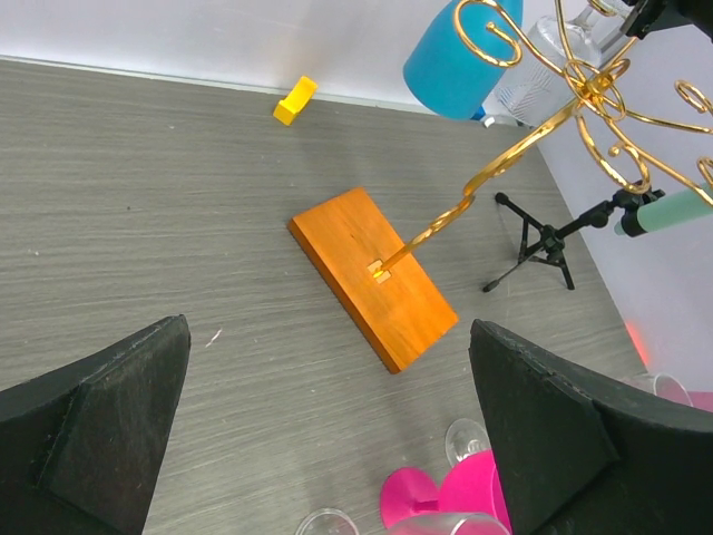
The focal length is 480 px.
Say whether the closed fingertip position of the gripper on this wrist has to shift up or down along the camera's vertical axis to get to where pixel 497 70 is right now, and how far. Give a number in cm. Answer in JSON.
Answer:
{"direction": "up", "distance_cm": 18.4}

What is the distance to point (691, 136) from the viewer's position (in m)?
0.749

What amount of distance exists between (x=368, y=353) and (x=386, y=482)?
0.134m

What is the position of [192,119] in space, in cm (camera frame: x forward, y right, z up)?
(56.9, -19.8, 17.7)

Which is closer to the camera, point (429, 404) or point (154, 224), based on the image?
point (154, 224)

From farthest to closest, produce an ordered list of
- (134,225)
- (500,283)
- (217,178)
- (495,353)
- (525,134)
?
1. (525,134)
2. (500,283)
3. (217,178)
4. (134,225)
5. (495,353)

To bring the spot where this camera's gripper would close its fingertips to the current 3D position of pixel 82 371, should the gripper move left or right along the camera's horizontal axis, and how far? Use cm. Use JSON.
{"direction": "left", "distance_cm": 4.7}

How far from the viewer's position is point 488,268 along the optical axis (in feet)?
2.322

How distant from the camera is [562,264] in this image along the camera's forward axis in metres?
0.738

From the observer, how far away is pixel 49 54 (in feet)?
1.697

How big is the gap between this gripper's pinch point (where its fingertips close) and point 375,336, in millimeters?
393

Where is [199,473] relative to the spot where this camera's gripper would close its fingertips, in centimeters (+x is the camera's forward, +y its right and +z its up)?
(25.9, -12.6, -15.9)

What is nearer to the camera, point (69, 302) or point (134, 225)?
point (69, 302)

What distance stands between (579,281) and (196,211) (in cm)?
61.8

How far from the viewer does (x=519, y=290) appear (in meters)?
0.719

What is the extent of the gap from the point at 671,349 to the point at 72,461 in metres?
0.910

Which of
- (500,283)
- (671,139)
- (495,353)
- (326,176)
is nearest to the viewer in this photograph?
(495,353)

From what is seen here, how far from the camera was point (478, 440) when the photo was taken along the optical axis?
563 millimetres

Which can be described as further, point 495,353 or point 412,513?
point 412,513

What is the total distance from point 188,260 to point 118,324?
9.6 centimetres

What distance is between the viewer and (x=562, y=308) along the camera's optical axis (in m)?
0.749

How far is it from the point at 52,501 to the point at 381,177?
0.635m

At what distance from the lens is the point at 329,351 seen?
0.521 meters

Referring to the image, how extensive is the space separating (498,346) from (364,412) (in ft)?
1.340

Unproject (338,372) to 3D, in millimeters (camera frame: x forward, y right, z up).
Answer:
(516, -20, -113)

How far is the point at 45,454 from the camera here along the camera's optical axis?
0.244ft

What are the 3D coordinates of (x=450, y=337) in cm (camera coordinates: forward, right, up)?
(61.4, 11.9, -8.8)
